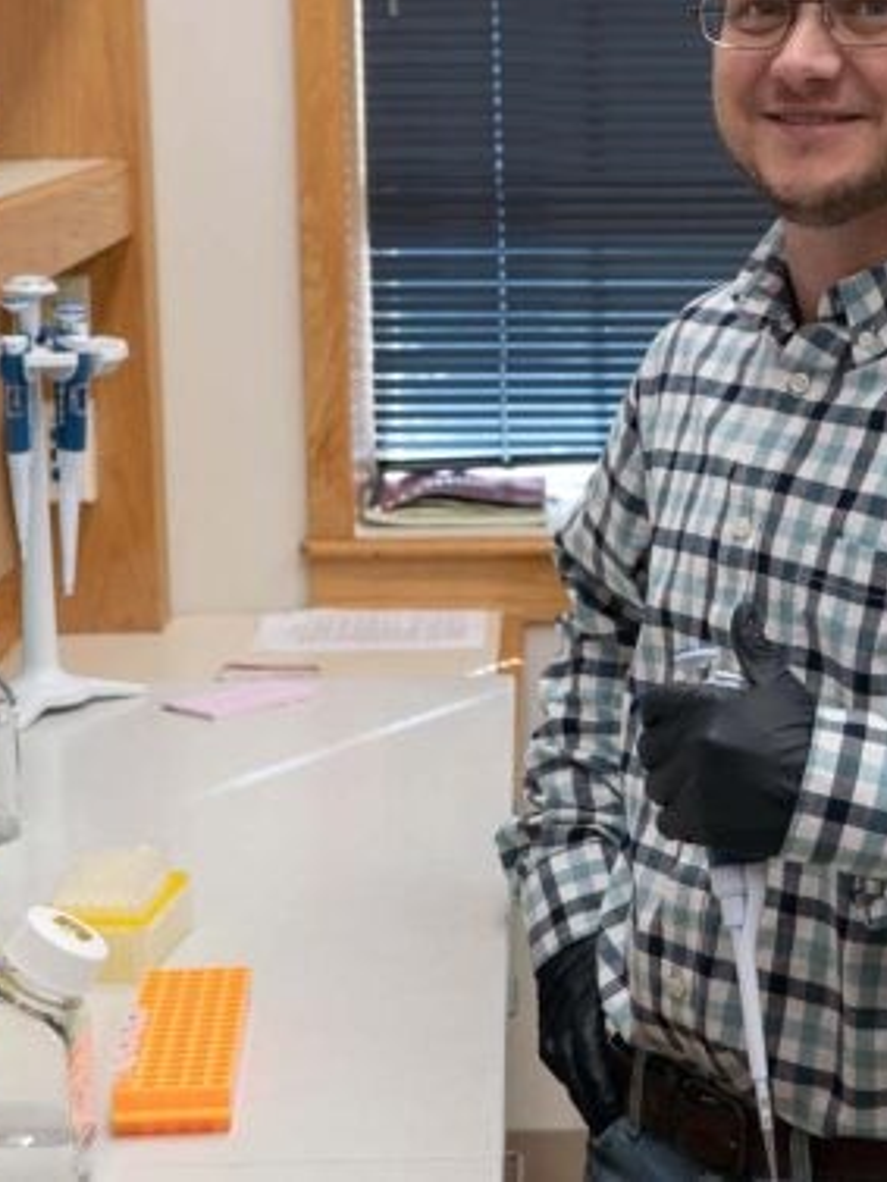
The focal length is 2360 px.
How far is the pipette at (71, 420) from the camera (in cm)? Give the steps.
Edges: (74, 281), (73, 596)
Real size ≈ 35.3 cm
Apparent size = √((74 − 73)² + (596 − 281)²) = 315 px
Depth = focal length × real size ÷ apparent size = 2360 × 35.3 ÷ 315 = 264.5 cm
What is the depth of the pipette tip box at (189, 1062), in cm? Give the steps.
Edges: (179, 966), (179, 1136)
Real size ≈ 11.3 cm
Apparent size = 1136 − 966 = 170 px
Depth = focal length × real size ÷ apparent size = 2360 × 11.3 ÷ 170 = 156.9 cm
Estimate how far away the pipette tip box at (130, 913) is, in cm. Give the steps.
Edges: (83, 857), (160, 964)
Real size ≈ 10.1 cm
Apparent size = √((160 − 83)² + (964 − 857)²) = 132 px
Depth = focal length × real size ÷ apparent size = 2360 × 10.1 ÷ 132 = 180.6 cm
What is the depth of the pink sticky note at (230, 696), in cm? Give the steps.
Edges: (167, 711), (314, 680)
Real size ≈ 16.7 cm
Apparent size = √((314 − 167)² + (711 − 680)²) = 150 px
Depth = focal length × real size ÷ apparent size = 2360 × 16.7 ÷ 150 = 262.7 cm
